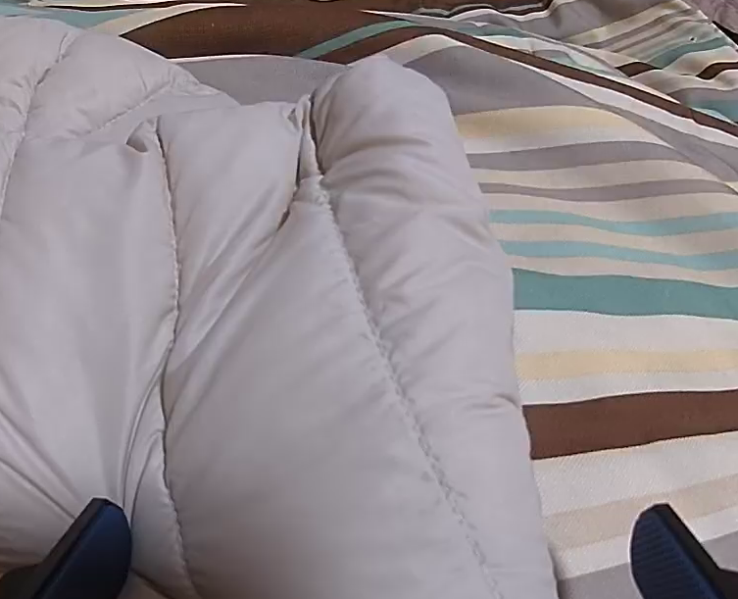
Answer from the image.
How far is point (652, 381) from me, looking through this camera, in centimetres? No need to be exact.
17cm
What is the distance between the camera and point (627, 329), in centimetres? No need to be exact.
19cm
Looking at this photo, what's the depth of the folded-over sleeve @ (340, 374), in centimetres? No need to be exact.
10cm
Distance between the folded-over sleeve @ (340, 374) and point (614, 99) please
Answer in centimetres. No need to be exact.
26cm
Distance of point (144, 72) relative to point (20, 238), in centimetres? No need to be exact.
9cm
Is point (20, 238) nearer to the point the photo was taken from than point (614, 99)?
yes
